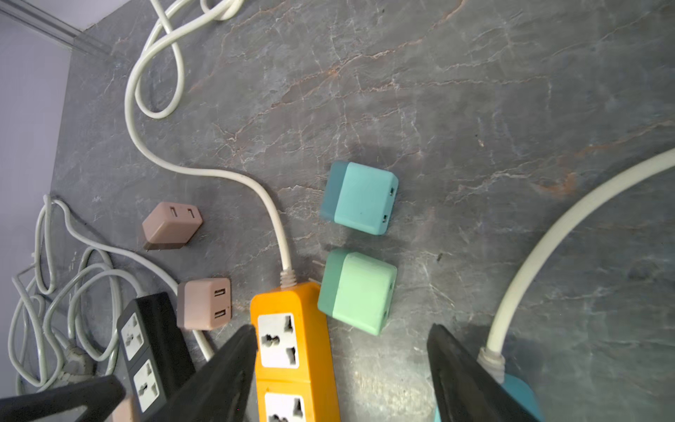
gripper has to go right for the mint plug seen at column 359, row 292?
Yes

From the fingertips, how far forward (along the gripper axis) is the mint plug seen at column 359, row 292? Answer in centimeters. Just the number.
5.0

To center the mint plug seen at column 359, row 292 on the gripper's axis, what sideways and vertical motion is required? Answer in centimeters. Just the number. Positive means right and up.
(1.4, -2.8)

